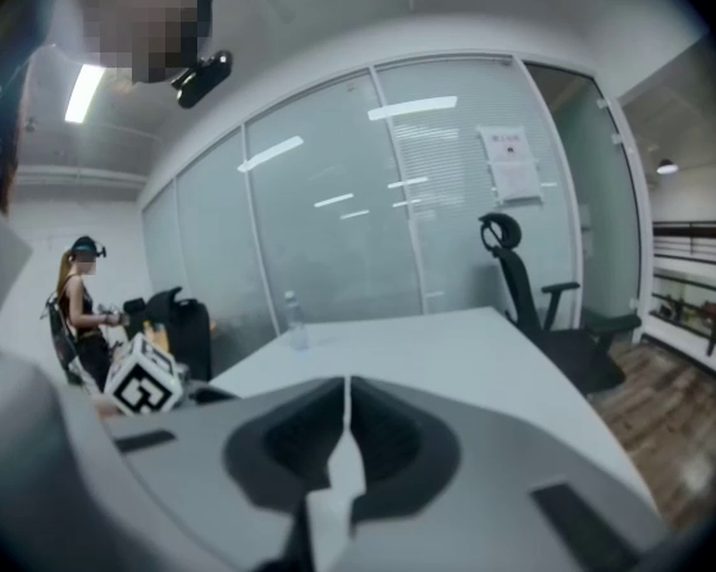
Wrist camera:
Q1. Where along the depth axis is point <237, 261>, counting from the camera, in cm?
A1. Maybe 139.2 centimeters.

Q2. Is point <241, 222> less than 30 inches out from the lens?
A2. no

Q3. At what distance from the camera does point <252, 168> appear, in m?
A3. Approximately 1.216 meters.

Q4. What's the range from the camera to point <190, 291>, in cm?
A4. Roughly 161.7 centimeters.

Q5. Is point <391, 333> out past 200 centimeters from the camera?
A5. no

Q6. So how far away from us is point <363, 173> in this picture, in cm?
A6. It's about 106.6 centimeters away.

